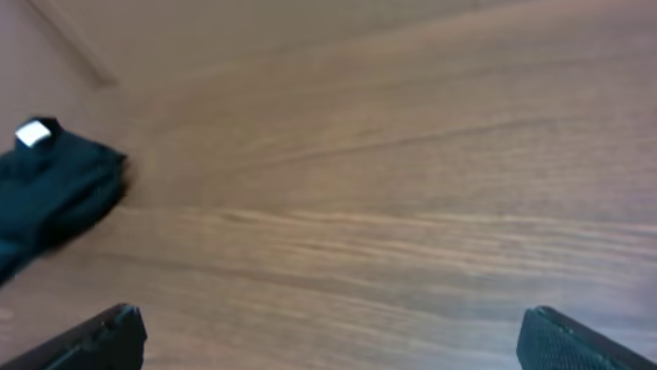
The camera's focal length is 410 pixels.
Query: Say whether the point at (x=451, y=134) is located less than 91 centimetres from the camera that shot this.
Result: Yep.
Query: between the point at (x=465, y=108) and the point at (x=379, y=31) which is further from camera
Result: The point at (x=379, y=31).
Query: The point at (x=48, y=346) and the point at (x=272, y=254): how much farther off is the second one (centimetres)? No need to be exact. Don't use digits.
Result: Thirty-two centimetres.
